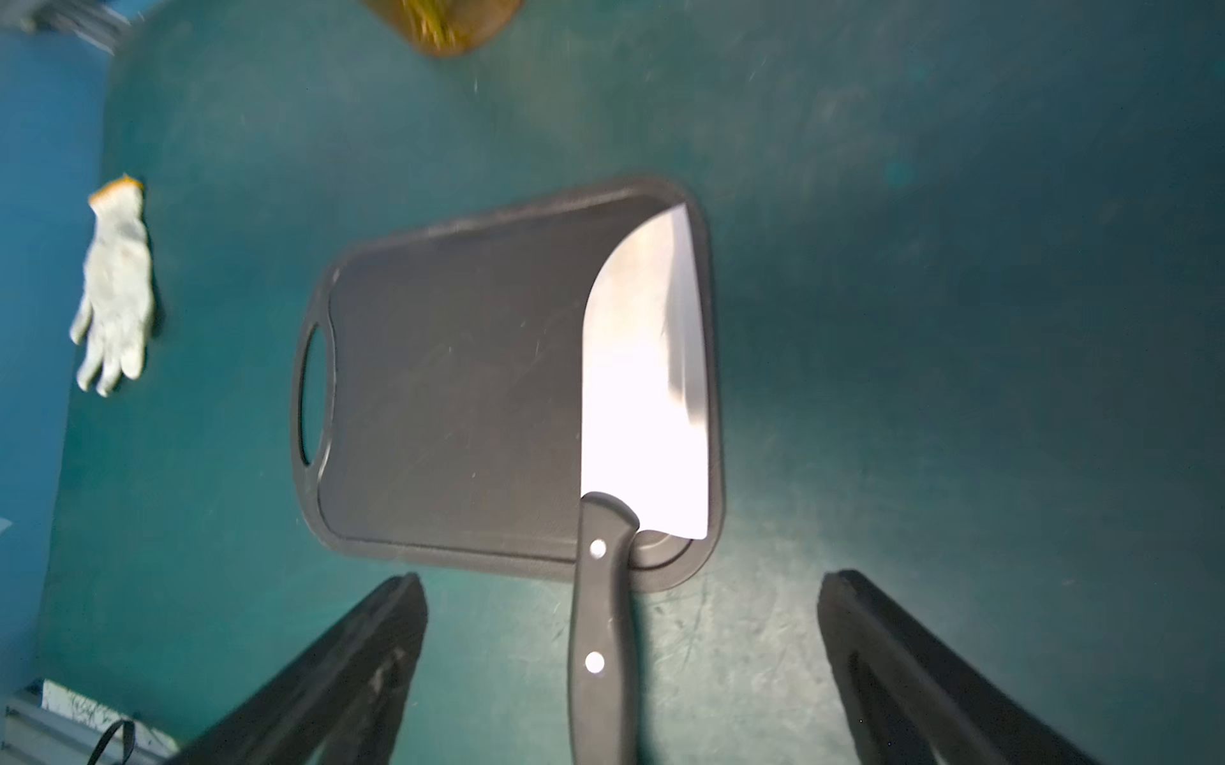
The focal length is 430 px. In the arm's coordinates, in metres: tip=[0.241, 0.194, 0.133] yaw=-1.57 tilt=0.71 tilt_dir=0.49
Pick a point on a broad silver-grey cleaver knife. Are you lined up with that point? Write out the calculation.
Broad silver-grey cleaver knife: at (644, 338)
Going straight down, the gripper lands at: (719, 520)
Error right in the picture ≈ -0.037 m
Error up in the picture ≈ 0.087 m
Picture right, in the arm's axes = (cos(yaw), sin(yaw)) = (cos(-1.57), sin(-1.57)) = (0.001, -1.000)
Picture up, in the arm's axes = (-sin(yaw), cos(yaw)) = (1.000, 0.001)
Move = error right × picture right + error up × picture up = -0.037 × (0.001, -1.000) + 0.087 × (1.000, 0.001) = (0.087, 0.037) m
Target = tip + move = (0.241, 0.194) + (0.087, 0.037) = (0.328, 0.231) m
Length of the move = √(0.087² + 0.037²) = 0.095 m
Lined up (within 0.02 m)? 0.095 ≥ 0.02, so no
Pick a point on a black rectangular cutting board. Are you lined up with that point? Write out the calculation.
Black rectangular cutting board: at (440, 479)
Going straight down, the gripper lands at: (719, 520)
Error right in the picture ≈ -0.174 m
Error up in the picture ≈ 0.011 m
Picture right, in the arm's axes = (cos(yaw), sin(yaw)) = (cos(-1.57), sin(-1.57)) = (0.001, -1.000)
Picture up, in the arm's axes = (-sin(yaw), cos(yaw)) = (1.000, 0.001)
Move = error right × picture right + error up × picture up = -0.174 × (0.001, -1.000) + 0.011 × (1.000, 0.001) = (0.011, 0.174) m
Target = tip + move = (0.241, 0.194) + (0.011, 0.174) = (0.252, 0.368) m
Length of the move = √(0.011² + 0.174²) = 0.174 m
Lined up (within 0.02 m)? 0.174 ≥ 0.02, so no
